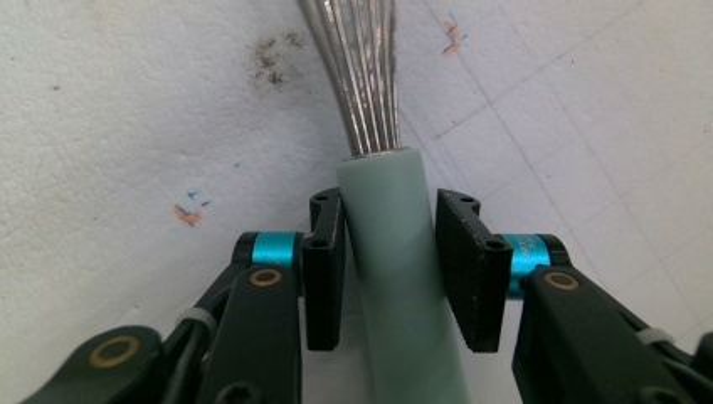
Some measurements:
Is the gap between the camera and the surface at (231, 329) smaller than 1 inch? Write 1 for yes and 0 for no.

0

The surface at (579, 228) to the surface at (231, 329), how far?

4.3 inches.

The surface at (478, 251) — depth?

2.7 inches.

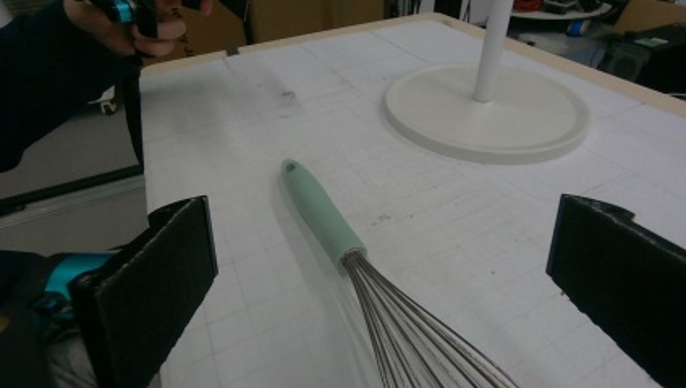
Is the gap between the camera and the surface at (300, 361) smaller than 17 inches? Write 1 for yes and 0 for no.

1

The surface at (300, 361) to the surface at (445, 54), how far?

18.4 inches.

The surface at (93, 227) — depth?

44.9 inches.

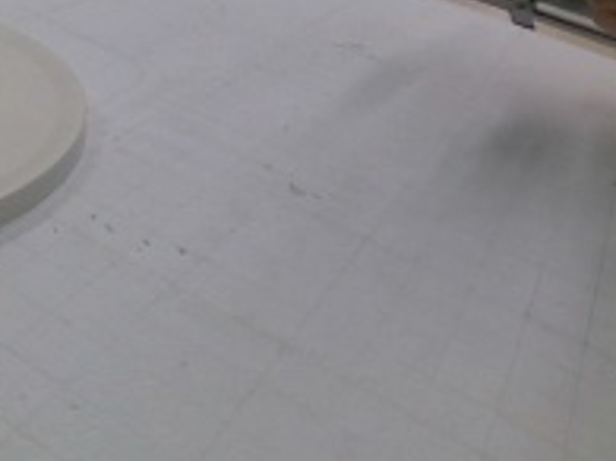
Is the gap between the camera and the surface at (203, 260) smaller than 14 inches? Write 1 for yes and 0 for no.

1

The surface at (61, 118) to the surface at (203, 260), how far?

4.0 inches.

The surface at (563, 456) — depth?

9.2 inches.

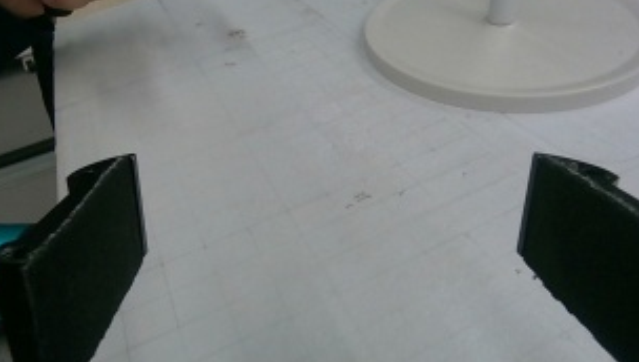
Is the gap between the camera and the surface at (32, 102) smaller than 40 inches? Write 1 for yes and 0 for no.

0

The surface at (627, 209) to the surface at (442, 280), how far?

5.7 inches.

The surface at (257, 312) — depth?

8.2 inches.

